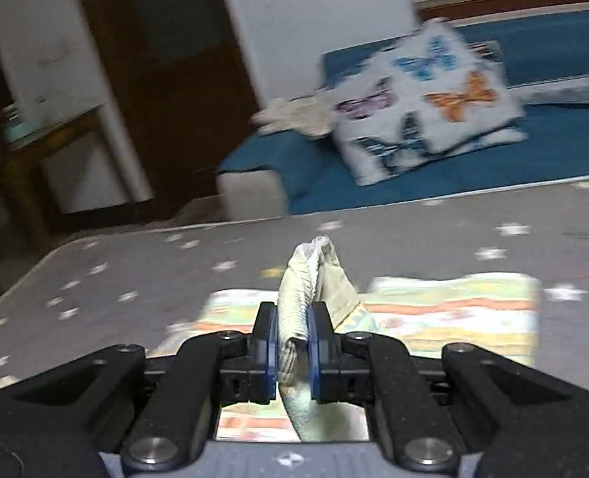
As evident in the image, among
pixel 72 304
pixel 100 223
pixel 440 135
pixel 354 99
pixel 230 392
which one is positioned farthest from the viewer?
pixel 100 223

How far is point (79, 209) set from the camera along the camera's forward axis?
2.835 m

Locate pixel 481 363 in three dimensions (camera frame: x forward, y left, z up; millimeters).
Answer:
(86, -37, -25)

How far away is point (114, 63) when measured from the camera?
2.254 m

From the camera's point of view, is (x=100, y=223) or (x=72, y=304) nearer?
(x=72, y=304)

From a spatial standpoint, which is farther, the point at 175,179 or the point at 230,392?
the point at 175,179

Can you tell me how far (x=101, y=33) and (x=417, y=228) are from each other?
7.421 ft

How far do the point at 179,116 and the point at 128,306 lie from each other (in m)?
2.047

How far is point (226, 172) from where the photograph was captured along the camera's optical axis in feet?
4.505

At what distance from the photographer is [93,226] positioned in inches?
113.15

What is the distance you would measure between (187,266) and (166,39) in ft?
6.833

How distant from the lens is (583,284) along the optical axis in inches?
14.03

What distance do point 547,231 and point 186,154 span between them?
2.305 m

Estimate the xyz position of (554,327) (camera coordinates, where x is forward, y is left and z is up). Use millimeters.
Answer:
(331, -207, -75)

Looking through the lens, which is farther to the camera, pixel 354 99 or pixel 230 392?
pixel 354 99

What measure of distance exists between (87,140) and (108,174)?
0.778 ft

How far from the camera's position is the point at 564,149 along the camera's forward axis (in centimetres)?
125.3

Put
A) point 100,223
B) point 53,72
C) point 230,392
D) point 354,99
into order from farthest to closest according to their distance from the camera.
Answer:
point 100,223 > point 53,72 > point 354,99 > point 230,392

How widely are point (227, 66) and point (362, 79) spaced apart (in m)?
0.906

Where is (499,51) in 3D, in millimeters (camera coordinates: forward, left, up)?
(1541, -775, 690)

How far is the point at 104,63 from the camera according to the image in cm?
221.9

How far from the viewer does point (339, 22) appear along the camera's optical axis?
5.988ft

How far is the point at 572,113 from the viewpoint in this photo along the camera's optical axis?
1445 mm
